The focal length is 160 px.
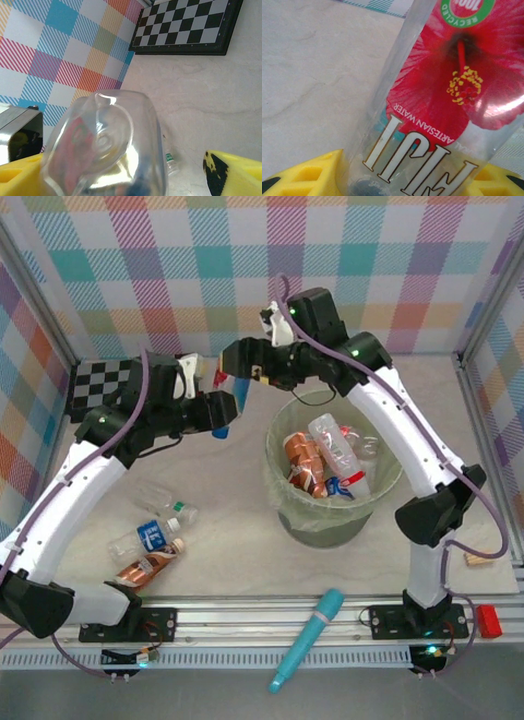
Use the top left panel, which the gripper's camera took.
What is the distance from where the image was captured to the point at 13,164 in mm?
73

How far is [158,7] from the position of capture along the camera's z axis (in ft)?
1.89

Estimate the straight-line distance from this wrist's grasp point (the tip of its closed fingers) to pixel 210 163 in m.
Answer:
0.04

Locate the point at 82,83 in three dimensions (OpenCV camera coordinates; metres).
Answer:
(-0.188, -0.060, 0.654)

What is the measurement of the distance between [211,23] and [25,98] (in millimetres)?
617

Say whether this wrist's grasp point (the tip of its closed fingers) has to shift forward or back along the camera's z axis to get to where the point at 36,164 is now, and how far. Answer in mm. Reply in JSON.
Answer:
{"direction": "back", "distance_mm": 20}

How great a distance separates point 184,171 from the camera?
0.42 meters

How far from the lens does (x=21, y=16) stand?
1.547 feet

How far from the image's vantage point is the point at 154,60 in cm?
59.3

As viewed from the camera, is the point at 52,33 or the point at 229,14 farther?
the point at 52,33

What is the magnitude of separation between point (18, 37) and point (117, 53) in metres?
0.36

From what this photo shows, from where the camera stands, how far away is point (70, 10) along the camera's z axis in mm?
543

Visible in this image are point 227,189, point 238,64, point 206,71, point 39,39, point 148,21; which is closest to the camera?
point 227,189

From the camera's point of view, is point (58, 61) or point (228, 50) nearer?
point (228, 50)

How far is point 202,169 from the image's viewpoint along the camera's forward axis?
39.5 centimetres

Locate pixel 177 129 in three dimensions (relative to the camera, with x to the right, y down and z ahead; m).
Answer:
(0.140, 0.090, 0.466)

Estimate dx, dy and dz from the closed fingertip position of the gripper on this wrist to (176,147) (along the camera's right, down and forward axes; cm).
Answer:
(13.4, 10.6, 36.4)

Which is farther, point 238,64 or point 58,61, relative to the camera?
point 58,61

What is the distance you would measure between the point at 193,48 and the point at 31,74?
1.686 ft

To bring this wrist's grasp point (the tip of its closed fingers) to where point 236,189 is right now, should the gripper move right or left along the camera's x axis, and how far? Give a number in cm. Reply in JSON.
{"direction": "right", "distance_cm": 4.3}

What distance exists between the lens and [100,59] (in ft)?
2.19

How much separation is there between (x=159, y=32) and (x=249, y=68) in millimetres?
296

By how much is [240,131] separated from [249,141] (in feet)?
0.09

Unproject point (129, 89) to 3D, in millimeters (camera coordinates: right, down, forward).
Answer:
(0, -38, 658)

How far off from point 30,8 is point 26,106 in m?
0.31

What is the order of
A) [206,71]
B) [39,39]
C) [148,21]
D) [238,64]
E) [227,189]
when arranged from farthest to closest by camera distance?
1. [148,21]
2. [39,39]
3. [206,71]
4. [238,64]
5. [227,189]

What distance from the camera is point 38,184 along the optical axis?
7.3 cm
